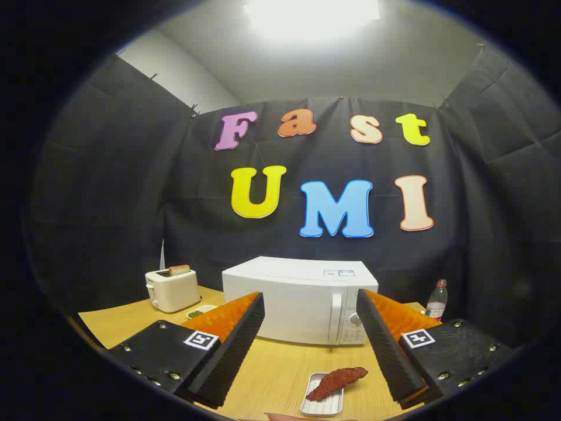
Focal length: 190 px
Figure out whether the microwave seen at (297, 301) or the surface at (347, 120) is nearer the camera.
The microwave seen at (297, 301)
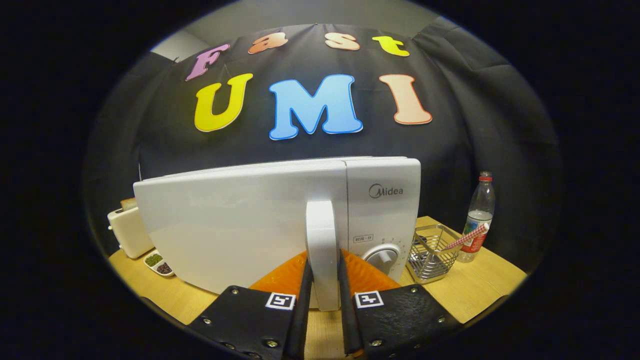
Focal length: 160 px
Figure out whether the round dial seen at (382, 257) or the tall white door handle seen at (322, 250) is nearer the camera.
The tall white door handle
